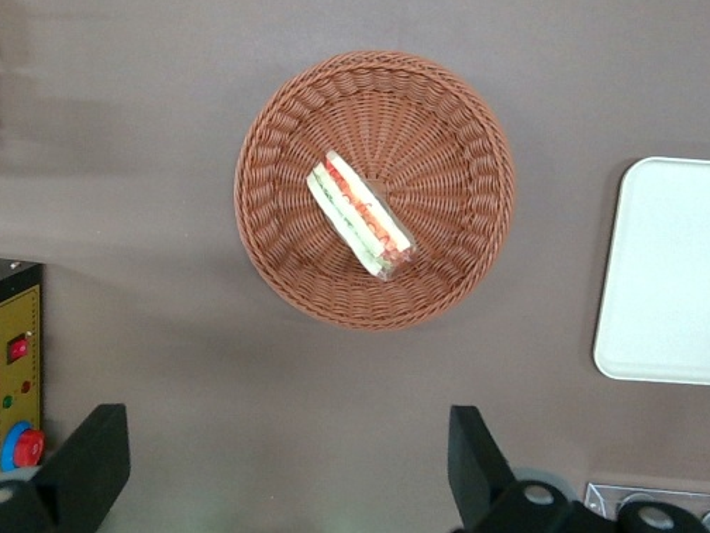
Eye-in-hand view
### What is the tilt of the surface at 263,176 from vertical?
39 deg

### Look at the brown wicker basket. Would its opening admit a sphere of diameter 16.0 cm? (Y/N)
Y

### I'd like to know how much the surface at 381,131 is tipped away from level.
1 deg

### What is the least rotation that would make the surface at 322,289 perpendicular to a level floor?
40 deg

